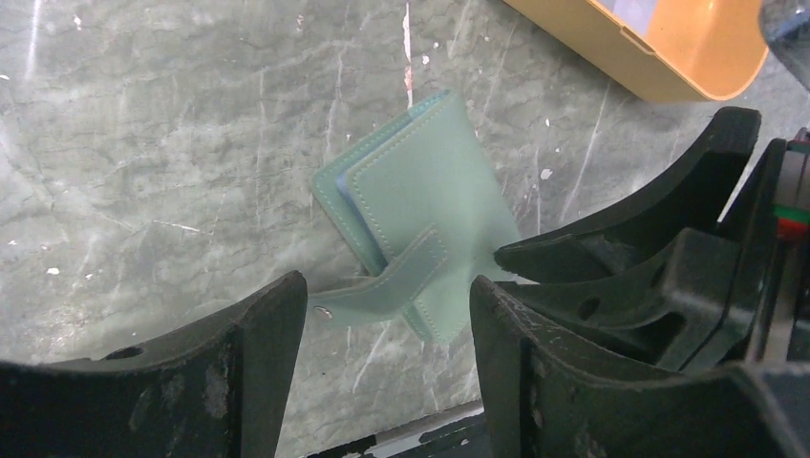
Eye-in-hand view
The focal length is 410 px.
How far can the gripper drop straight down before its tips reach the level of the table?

The tool tip's height over the table is 5.4 cm.

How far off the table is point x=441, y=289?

Measured up from the table, point x=441, y=289 is at 1.8 cm.

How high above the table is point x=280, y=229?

Relative to the table, the height of point x=280, y=229 is 0.0 cm.

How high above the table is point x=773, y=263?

Relative to the table, the height of point x=773, y=263 is 13.8 cm.

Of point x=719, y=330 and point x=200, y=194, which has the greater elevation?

Of point x=719, y=330 and point x=200, y=194, point x=719, y=330 is higher.

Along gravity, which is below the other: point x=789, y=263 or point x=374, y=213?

Of point x=789, y=263 and point x=374, y=213, point x=374, y=213 is lower.

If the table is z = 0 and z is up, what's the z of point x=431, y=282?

Point x=431, y=282 is 1.9 cm above the table.

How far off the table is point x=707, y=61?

Relative to the table, the height of point x=707, y=61 is 1.6 cm.

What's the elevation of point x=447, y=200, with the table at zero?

Point x=447, y=200 is 1.6 cm above the table.

